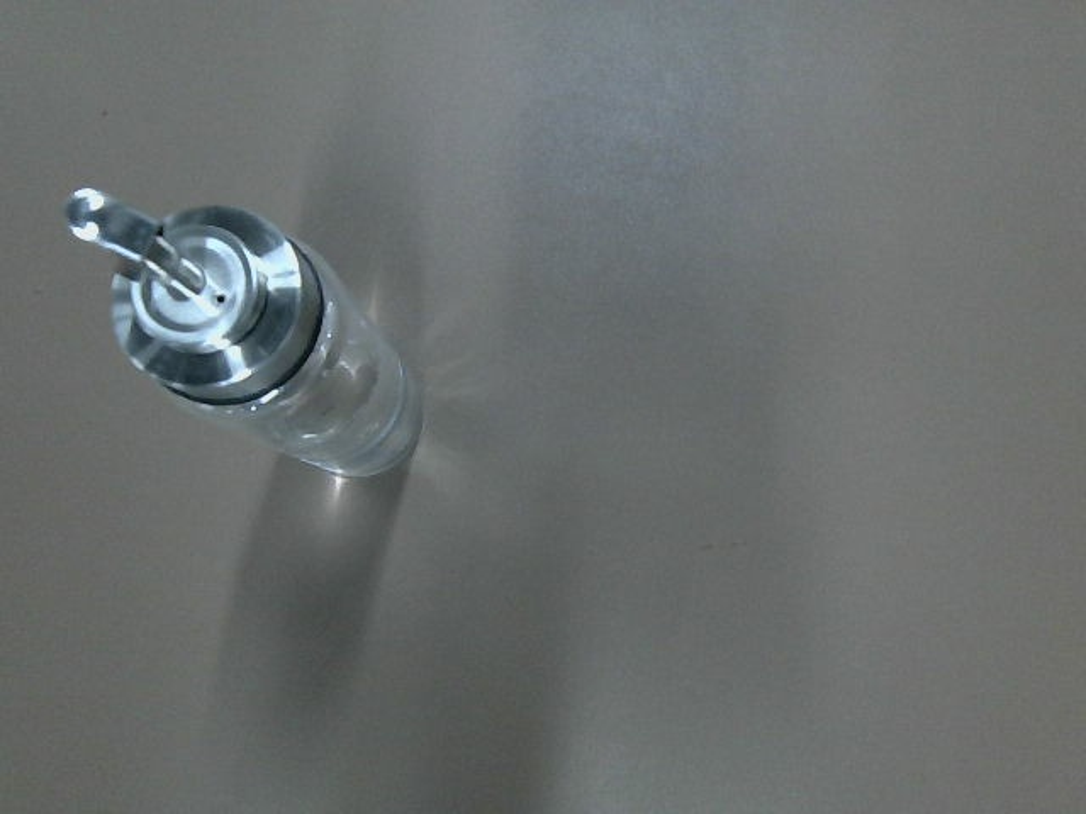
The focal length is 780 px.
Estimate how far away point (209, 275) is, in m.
0.200
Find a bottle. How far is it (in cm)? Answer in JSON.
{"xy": [231, 312], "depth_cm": 20.0}
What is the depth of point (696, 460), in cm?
36.2
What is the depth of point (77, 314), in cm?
37.8
